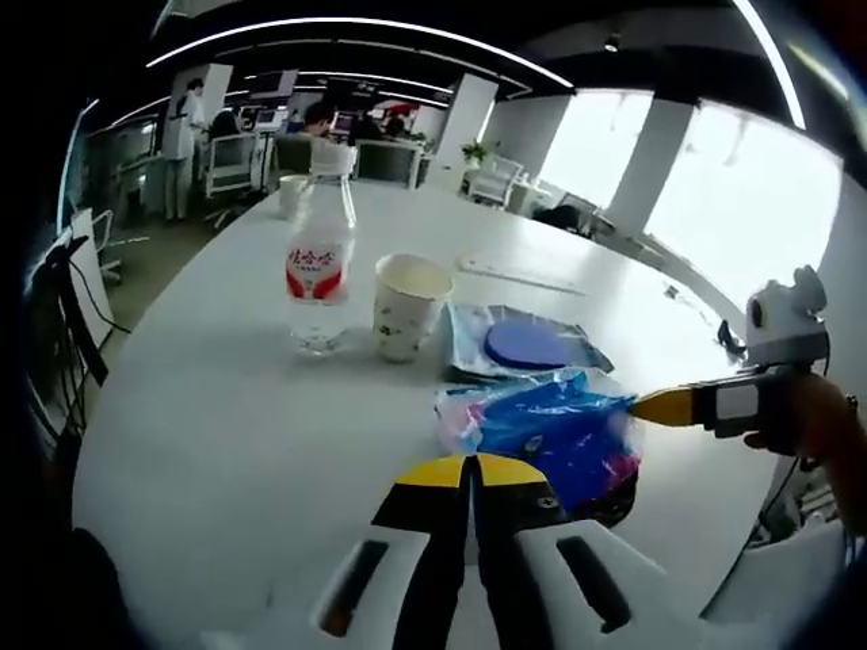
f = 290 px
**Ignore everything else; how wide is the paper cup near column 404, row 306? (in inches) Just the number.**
2.2

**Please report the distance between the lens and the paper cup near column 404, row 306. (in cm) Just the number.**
21.7

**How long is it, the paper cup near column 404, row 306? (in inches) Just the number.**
3.9

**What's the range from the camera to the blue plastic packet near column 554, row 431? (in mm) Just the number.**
162

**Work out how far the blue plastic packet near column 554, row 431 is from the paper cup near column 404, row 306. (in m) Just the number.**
0.140

